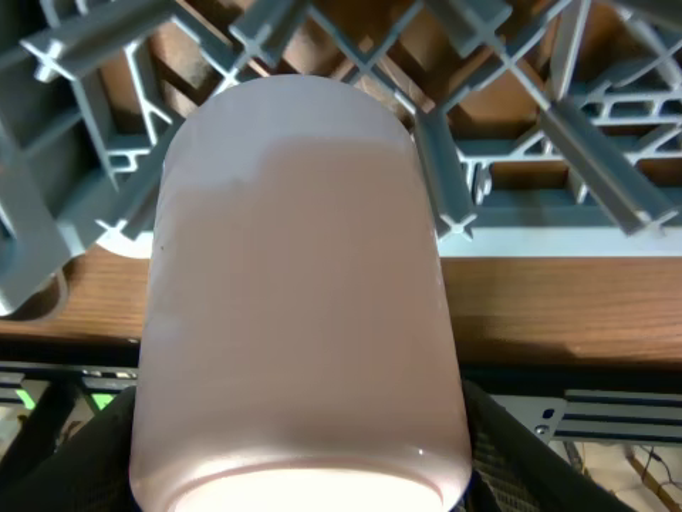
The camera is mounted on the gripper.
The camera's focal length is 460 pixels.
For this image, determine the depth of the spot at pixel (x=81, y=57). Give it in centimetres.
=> 11.8 centimetres
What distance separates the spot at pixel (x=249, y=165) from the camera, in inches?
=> 3.6 inches
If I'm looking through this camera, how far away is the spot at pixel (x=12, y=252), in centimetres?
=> 16.1 centimetres
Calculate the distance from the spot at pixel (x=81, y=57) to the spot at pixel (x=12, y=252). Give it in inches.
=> 3.4 inches
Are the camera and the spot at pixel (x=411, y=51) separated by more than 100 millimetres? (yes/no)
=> yes
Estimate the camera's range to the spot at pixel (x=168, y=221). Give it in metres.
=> 0.094 metres
